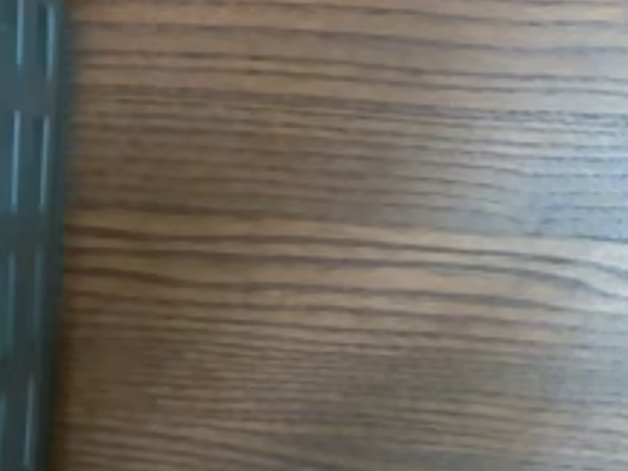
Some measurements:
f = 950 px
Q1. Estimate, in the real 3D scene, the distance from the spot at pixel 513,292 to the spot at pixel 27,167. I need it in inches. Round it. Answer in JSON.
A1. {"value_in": 6}

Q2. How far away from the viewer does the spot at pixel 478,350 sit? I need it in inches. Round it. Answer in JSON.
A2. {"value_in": 12}

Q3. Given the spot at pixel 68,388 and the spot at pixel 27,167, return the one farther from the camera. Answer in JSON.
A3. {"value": "spot at pixel 68,388"}

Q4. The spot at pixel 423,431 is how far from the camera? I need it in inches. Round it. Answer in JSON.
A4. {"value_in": 12}

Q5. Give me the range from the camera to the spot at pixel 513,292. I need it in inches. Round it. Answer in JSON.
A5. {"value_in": 12}

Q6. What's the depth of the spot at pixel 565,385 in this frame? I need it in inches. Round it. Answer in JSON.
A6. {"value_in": 12}

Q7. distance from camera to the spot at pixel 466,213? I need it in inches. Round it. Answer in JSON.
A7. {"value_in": 12}

